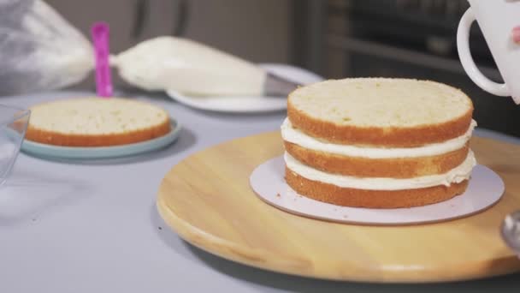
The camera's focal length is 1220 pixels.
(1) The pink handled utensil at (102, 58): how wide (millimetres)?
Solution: 16 millimetres wide.
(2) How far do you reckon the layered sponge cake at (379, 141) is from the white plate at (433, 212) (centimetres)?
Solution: Best guess: 8.0 centimetres.
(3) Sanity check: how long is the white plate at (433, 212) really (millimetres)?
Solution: About 225 millimetres.
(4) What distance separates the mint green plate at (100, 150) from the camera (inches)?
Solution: 52.9 inches or so.
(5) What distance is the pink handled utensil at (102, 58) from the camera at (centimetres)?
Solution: Maybe 162.6 centimetres.
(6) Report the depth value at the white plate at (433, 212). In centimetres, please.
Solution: It's roughly 109.8 centimetres from the lens.
